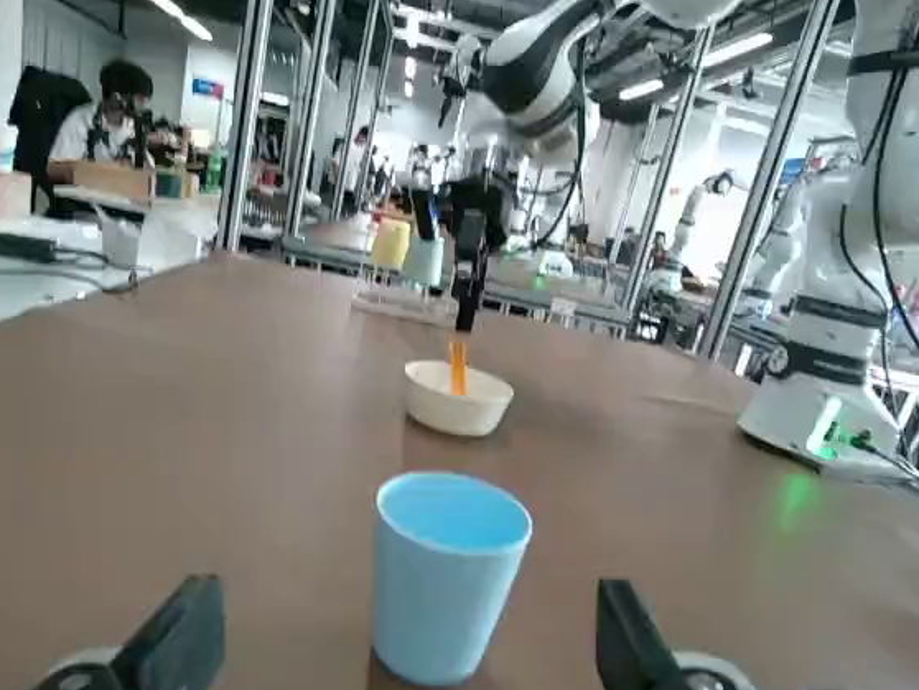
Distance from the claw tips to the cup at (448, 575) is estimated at 0.135m.
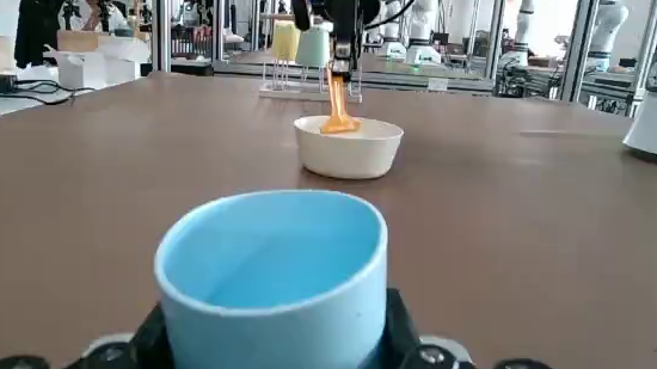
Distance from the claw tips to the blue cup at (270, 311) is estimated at 0.061m.
